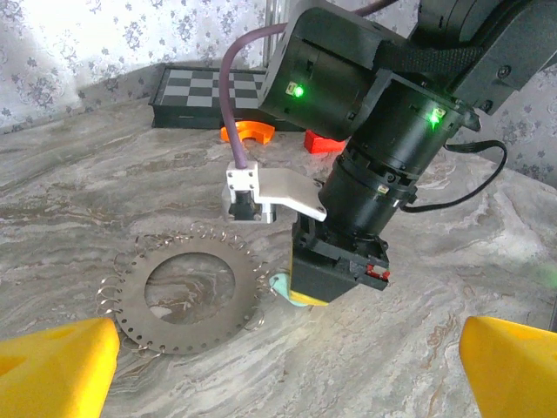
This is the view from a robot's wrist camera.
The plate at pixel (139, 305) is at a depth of 31.4 centimetres.
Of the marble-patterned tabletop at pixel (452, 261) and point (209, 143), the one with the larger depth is point (209, 143).
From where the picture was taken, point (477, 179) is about 55.3 centimetres away.
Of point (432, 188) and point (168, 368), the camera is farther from point (432, 188).
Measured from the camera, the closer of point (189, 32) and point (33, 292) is point (33, 292).
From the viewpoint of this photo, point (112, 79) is 62.1 centimetres away.
